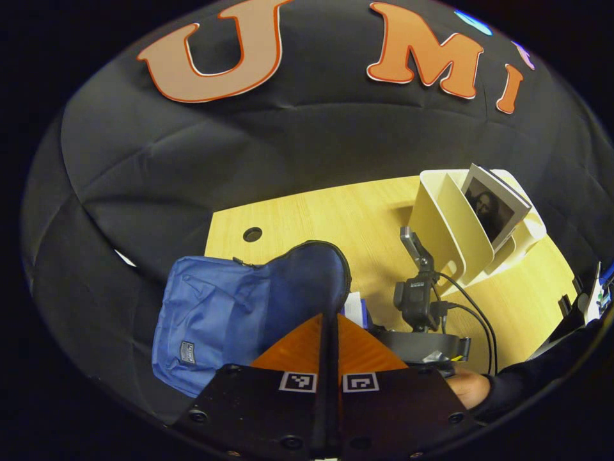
I'd like the distance from the camera to the spot at pixel (169, 148).
=> approx. 38.0 cm
The spot at pixel (494, 278) — depth?
=> approx. 34.7 cm
Depth reading at the spot at pixel (330, 80)?
=> approx. 32.1 cm
Which has more distance from the camera: the spot at pixel (386, 186) or the spot at pixel (451, 296)?
=> the spot at pixel (386, 186)
Which has the larger distance to the camera, the spot at pixel (240, 367) or the spot at pixel (469, 315)?
=> the spot at pixel (469, 315)
Tell me the distance between the spot at pixel (451, 296) and the spot at pixel (494, 278).
=> approx. 15.7 cm
